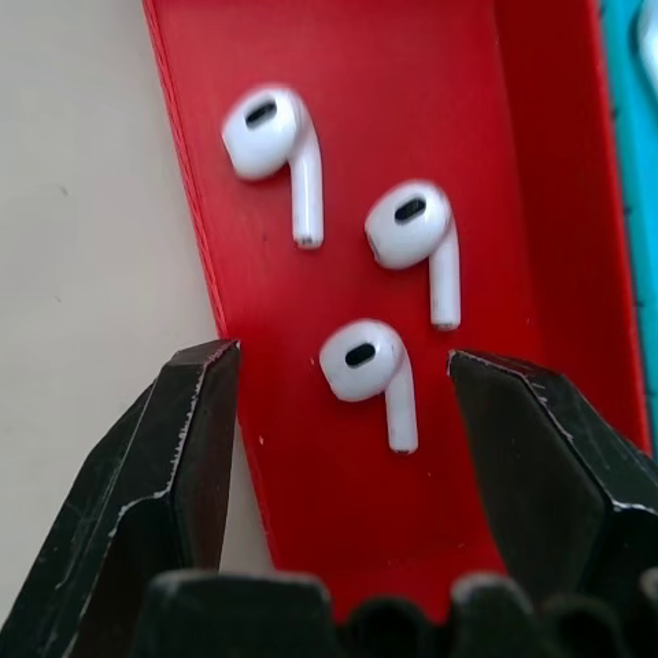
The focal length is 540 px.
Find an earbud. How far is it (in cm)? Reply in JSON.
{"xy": [363, 359], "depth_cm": 10.8}
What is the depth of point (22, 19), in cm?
10.9
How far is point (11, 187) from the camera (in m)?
0.112
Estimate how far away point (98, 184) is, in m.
0.113
